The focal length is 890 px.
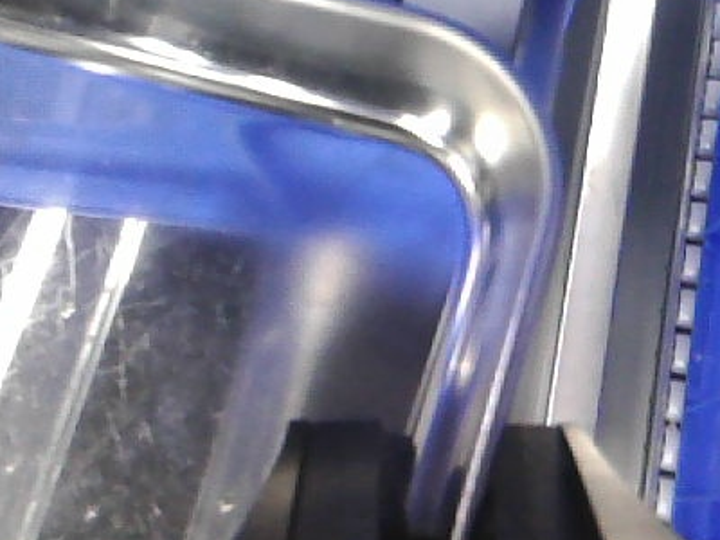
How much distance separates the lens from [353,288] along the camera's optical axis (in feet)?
0.645

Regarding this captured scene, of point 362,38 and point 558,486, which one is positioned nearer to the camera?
point 558,486

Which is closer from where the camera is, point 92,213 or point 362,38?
point 362,38

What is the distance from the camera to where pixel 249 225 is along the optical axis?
0.207m

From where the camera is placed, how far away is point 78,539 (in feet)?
0.667

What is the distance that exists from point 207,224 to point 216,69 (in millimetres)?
43

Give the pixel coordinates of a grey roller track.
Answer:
[690, 296]

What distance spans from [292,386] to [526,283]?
0.069 m

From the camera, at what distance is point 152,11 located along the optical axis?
173 millimetres

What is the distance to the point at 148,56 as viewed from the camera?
18.1 centimetres

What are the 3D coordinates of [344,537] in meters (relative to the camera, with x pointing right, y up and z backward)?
(-0.001, -0.028, -0.093)

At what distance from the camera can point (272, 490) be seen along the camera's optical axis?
0.339 feet

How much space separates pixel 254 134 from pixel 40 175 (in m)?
0.058

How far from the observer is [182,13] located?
171 mm

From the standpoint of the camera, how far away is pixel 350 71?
0.559 ft

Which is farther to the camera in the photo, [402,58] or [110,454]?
[110,454]

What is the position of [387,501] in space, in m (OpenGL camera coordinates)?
(0.003, -0.027, -0.103)

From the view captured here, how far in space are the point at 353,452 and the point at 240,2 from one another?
9.5 cm
